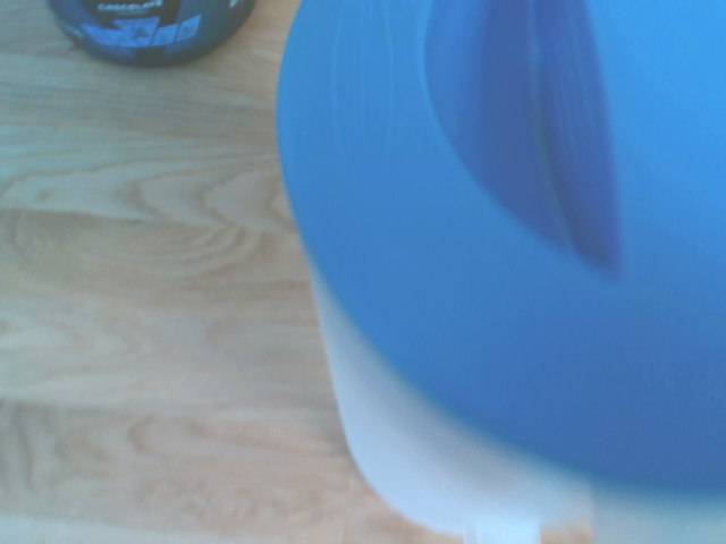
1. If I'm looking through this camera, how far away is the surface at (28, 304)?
Its depth is about 35.8 centimeters.
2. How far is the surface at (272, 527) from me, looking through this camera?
Roughly 31.9 centimeters from the viewpoint.
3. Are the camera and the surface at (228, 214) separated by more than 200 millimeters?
Yes
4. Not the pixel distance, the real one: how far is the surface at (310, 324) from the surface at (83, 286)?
It's about 12.1 centimeters.
